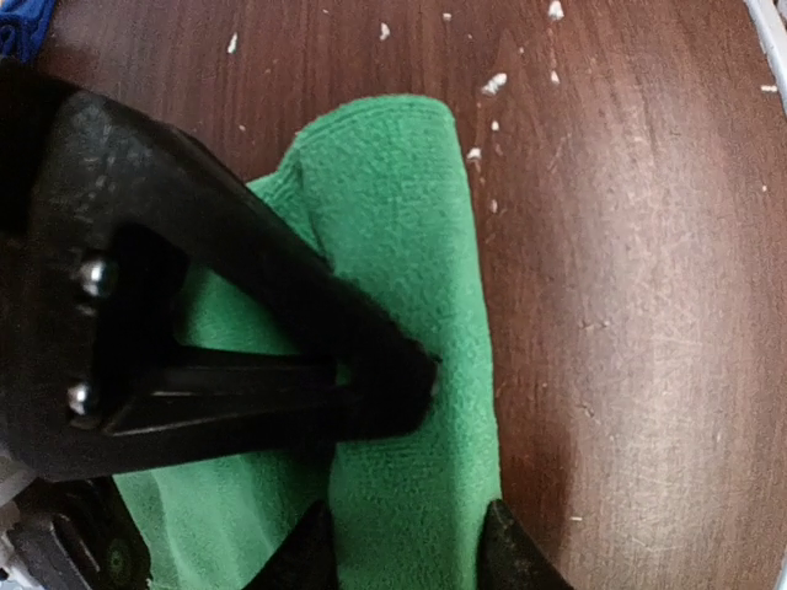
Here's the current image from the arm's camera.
1. For the tool to point directly at the green cloth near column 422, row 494, does it move up or down in the camera picture?
Up
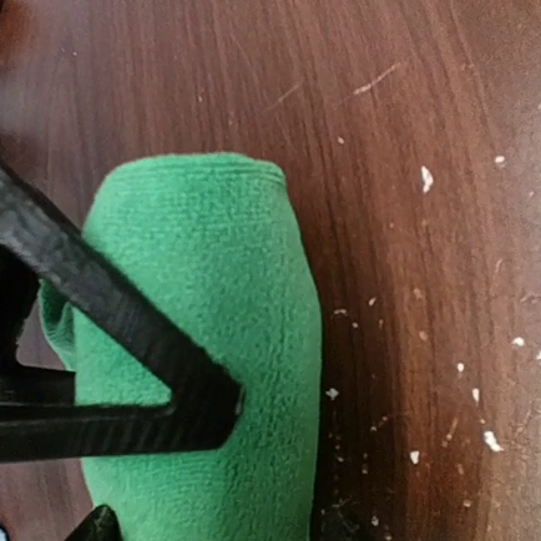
2. For the tool to point directly at the green towel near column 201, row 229, does it move up or down in the camera picture?
Up
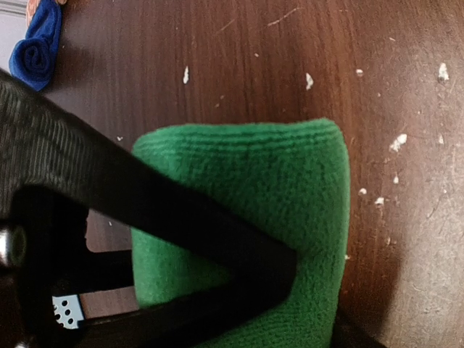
3. For the tool to point directly at the green cloth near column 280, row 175, does it move up or down in the camera picture?
Up
